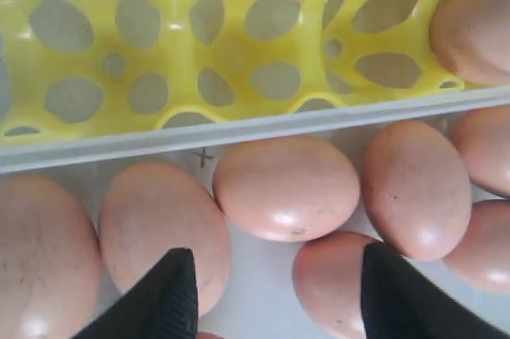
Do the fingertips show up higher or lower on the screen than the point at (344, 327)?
Higher
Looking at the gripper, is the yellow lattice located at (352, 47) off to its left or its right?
Right
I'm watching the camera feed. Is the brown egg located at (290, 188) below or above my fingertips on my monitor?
Above
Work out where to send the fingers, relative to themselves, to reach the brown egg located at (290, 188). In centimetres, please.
Right 0.6 centimeters, up 0.3 centimeters and forward 5.0 centimeters
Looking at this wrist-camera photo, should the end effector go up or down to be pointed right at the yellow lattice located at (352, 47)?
Up
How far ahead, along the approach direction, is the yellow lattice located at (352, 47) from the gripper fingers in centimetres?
Roughly 9.8 centimeters
